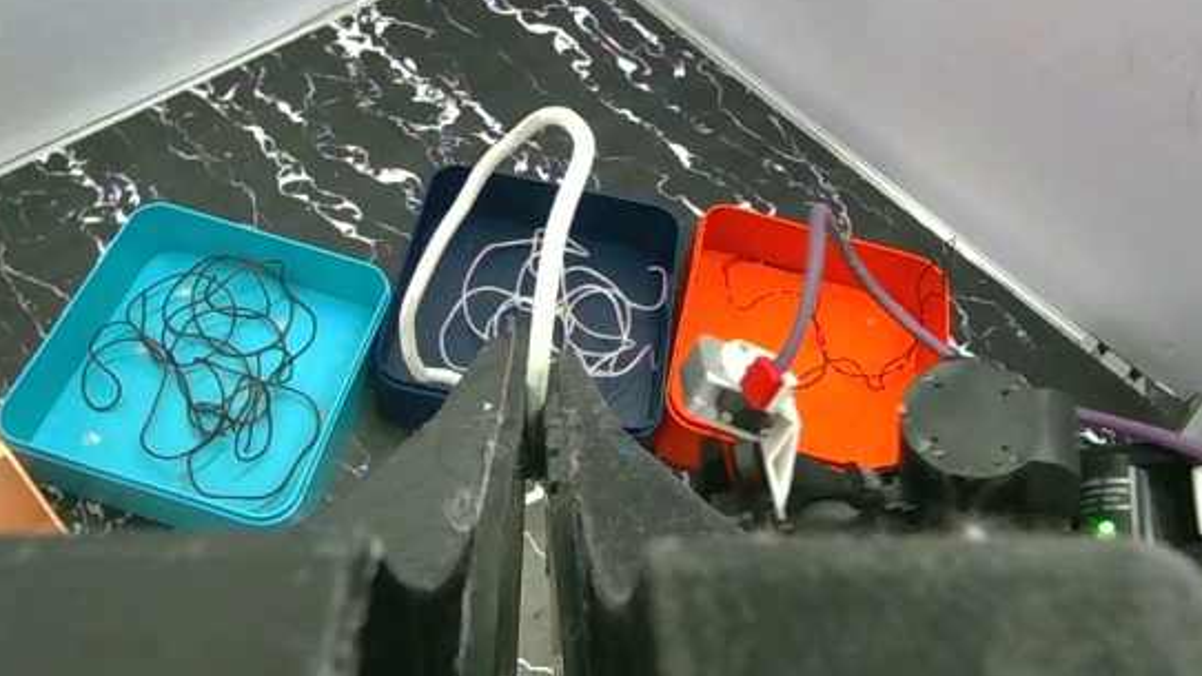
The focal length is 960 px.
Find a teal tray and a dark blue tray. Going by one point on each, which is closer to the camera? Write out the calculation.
Teal tray: pixel (333, 278), depth ≈ 65.8 cm
Dark blue tray: pixel (626, 233), depth ≈ 72.6 cm
Compare the depths: 65.8 < 72.6
Closer to the camera: teal tray
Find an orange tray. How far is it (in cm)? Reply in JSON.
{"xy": [861, 360], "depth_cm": 70.1}
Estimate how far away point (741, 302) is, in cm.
71.9
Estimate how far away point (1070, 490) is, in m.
0.39
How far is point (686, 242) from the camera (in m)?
0.76
